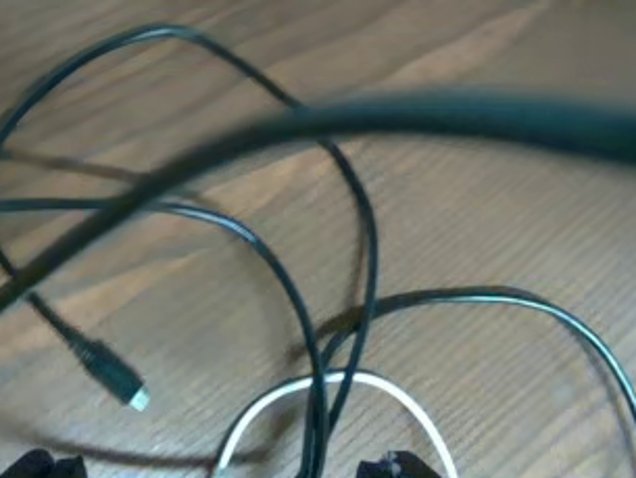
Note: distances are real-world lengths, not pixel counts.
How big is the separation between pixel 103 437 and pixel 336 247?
0.124 m

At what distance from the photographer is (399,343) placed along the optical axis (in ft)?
0.983

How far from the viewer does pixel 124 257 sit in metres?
0.258

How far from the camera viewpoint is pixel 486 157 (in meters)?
0.337

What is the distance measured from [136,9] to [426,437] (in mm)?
219

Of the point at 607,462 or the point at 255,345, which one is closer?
the point at 255,345

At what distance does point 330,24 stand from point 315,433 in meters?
0.182

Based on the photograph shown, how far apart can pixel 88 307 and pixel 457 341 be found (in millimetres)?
162

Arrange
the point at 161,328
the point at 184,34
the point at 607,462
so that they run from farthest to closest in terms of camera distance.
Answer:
1. the point at 607,462
2. the point at 184,34
3. the point at 161,328

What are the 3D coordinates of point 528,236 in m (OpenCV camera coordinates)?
(0.098, -0.001, 0.338)

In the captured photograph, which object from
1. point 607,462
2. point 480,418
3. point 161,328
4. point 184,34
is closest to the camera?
point 161,328

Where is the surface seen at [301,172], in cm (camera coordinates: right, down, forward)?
(-0.8, -2.9, 29.6)

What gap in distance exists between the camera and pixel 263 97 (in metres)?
0.295

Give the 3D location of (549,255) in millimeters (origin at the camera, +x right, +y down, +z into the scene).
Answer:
(109, 8, 341)

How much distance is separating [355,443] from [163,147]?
0.145 m

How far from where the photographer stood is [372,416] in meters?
0.288

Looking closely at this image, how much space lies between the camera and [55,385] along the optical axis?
0.238 meters

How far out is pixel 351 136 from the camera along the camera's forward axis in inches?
12.18

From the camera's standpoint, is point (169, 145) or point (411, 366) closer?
point (169, 145)

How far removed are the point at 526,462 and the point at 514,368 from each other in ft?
0.136

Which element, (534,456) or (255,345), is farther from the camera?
(534,456)

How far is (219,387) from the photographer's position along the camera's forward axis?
0.263 meters

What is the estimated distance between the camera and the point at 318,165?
0.984 ft
